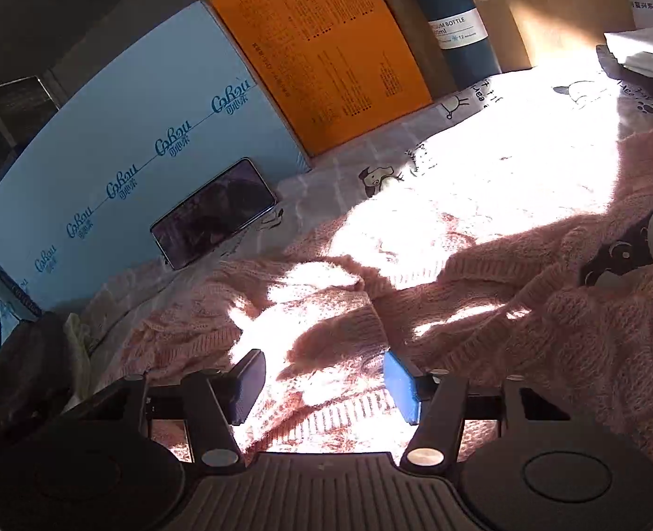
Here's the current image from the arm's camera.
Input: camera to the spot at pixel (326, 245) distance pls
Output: 25.4 centimeters.
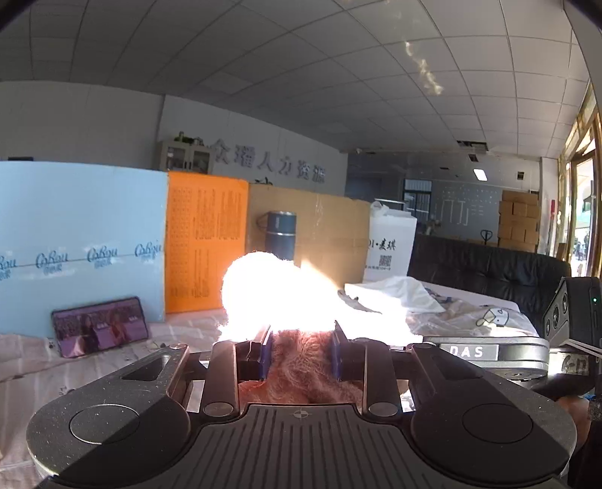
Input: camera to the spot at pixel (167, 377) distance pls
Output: 7.1 centimeters.
